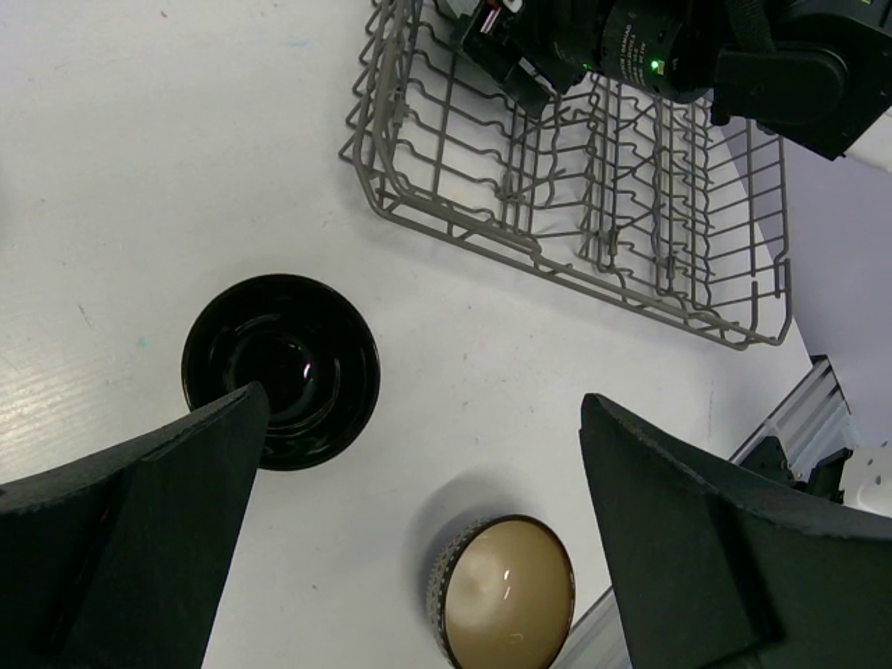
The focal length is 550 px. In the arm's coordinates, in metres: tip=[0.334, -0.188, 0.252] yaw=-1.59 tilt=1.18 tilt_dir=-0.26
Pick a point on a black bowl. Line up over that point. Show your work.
Black bowl: pixel (280, 331)
Spot straight below the gripper: (247, 435)
Offset right in the picture: about 0.010 m
Offset up in the picture: about 0.065 m
Picture right, in the arm's axes = (cos(yaw), sin(yaw)) = (cos(-1.59), sin(-1.59)) = (-0.019, -1.000)
Picture up, in the arm's axes = (-sin(yaw), cos(yaw)) = (1.000, -0.019)
Move = offset right * picture right + offset up * picture up = 0.010 * (-0.019, -1.000) + 0.065 * (1.000, -0.019) = (0.065, -0.011) m
Goal = tip + move = (0.334, -0.188) + (0.065, -0.011) = (0.399, -0.199) m
Length of the move = sqrt(0.065^2 + (-0.011)^2) = 0.066 m
Lined up to begin with (within 0.02 m)? 0.066 >= 0.02, so no
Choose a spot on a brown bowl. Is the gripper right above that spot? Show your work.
Brown bowl: pixel (499, 588)
Spot straight below the gripper: (247, 435)
Offset right in the picture: about 0.194 m
Offset up in the picture: about -0.108 m
Picture right, in the arm's axes = (cos(yaw), sin(yaw)) = (cos(-1.59), sin(-1.59)) = (-0.019, -1.000)
Picture up, in the arm's axes = (-sin(yaw), cos(yaw)) = (1.000, -0.019)
Move = offset right * picture right + offset up * picture up = 0.194 * (-0.019, -1.000) + (-0.108) * (1.000, -0.019) = (-0.112, -0.192) m
Goal = tip + move = (0.334, -0.188) + (-0.112, -0.192) = (0.222, -0.380) m
Length of the move = sqrt((-0.112)^2 + (-0.192)^2) = 0.222 m
Lined up (within 0.02 m)? 0.222 >= 0.02, so no
